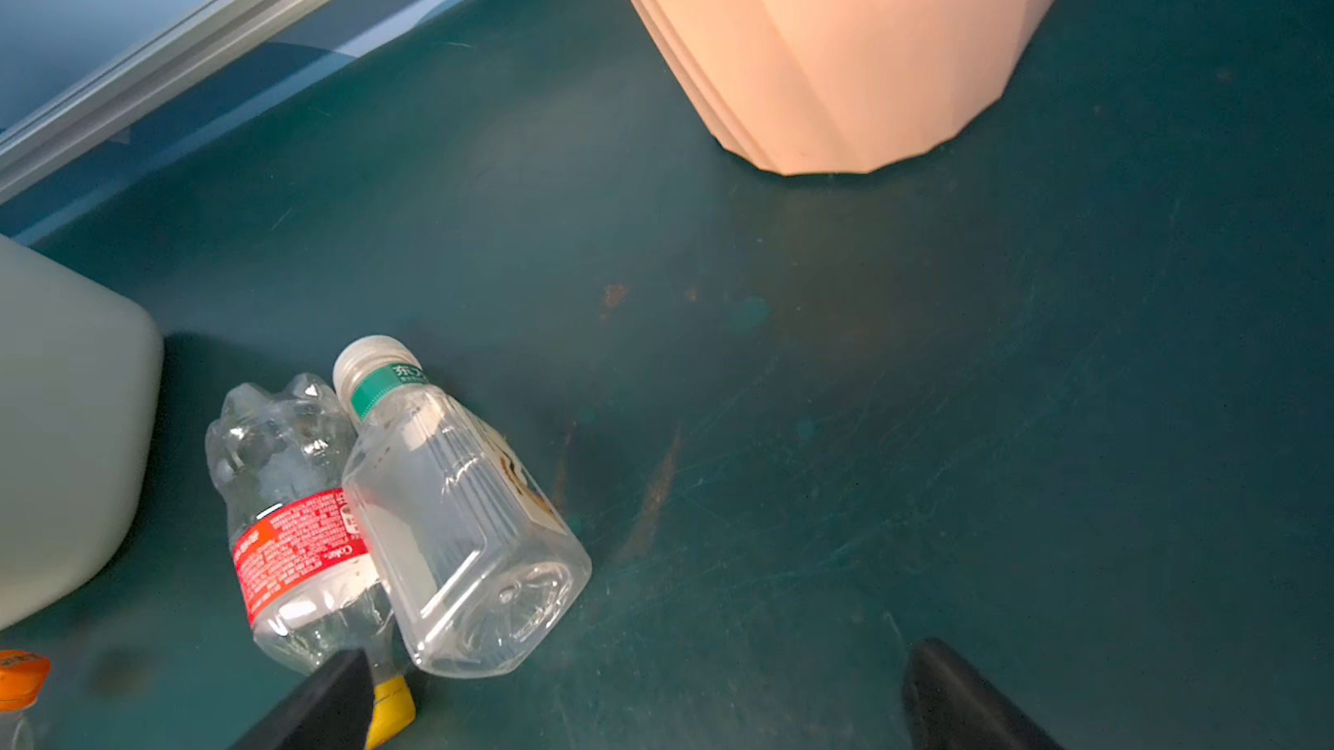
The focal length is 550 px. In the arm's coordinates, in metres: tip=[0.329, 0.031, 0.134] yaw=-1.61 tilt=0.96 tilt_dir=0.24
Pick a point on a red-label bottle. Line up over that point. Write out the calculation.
Red-label bottle: pixel (300, 545)
Spot straight below the gripper: (743, 657)
Error right in the image ≈ -0.168 m
Error up in the image ≈ 0.039 m
Image right, in the arm's axes = (cos(yaw), sin(yaw)) = (cos(-1.61), sin(-1.61)) = (-0.039, -0.999)
Image up, in the arm's axes = (-sin(yaw), cos(yaw)) = (0.999, -0.039)
Move = error right × image right + error up × image up = -0.168 × (-0.039, -0.999) + 0.039 × (0.999, -0.039) = (0.046, 0.166) m
Target = tip + move = (0.329, 0.031) + (0.046, 0.166) = (0.375, 0.197) m
Length of the move = √(0.046² + 0.166²) = 0.172 m
Lined up already (within 0.02 m)? 0.172 ≥ 0.02, so no
